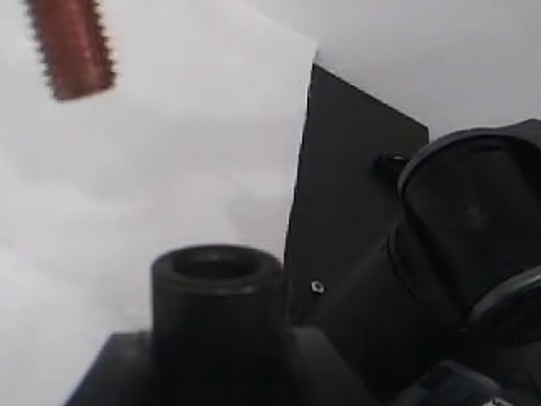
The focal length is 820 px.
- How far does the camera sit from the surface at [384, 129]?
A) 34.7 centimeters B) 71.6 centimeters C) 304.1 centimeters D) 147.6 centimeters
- B
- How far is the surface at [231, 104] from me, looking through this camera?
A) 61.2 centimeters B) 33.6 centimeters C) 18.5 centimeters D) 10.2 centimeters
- A
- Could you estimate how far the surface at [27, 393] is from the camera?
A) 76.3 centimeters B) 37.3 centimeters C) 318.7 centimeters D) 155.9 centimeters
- B
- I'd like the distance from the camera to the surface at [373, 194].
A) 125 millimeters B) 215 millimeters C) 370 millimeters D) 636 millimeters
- D
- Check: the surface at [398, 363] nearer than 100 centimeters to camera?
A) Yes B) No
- A
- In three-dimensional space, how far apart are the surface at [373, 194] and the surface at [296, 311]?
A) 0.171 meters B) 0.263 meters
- A
